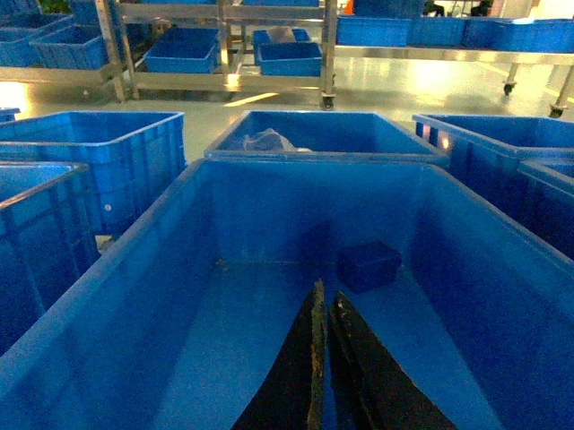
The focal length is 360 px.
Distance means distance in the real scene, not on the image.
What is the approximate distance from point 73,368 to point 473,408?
32.5 cm

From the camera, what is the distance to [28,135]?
792 mm

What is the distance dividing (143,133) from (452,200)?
55.8 cm

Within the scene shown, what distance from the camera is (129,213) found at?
63.3 cm

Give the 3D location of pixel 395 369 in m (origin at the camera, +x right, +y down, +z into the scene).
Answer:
(0.020, 0.029, 0.071)

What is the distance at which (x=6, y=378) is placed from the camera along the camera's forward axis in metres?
0.148

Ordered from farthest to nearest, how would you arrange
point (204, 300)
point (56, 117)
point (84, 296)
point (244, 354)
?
1. point (56, 117)
2. point (204, 300)
3. point (244, 354)
4. point (84, 296)

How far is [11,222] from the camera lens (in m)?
0.333

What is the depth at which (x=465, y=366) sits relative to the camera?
14.42 inches

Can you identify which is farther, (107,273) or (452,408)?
(452,408)

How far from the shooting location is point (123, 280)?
24.1 cm

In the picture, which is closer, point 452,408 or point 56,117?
point 452,408

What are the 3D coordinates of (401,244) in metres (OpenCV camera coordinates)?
(0.151, 0.031, 0.519)

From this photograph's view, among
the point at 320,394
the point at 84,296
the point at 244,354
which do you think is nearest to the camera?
the point at 320,394

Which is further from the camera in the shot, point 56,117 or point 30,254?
point 56,117

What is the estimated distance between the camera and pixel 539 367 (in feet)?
0.866

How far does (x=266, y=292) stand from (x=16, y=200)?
0.944ft

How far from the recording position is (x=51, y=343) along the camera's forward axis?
170 millimetres

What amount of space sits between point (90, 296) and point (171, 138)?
71.7cm

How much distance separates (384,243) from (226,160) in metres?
0.251

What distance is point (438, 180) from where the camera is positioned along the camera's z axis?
0.444m

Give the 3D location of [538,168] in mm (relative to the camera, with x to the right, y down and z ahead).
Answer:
(312, -70, 462)

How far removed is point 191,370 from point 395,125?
0.615 m
